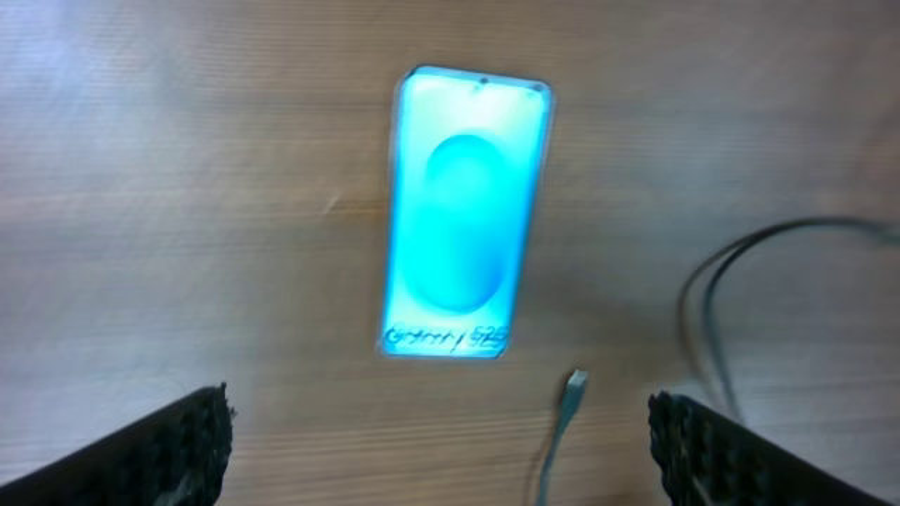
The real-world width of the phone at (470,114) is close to 7.0 centimeters.
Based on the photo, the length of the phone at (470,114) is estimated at 14.9 centimeters.
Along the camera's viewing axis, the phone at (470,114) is 21.4 centimeters out.
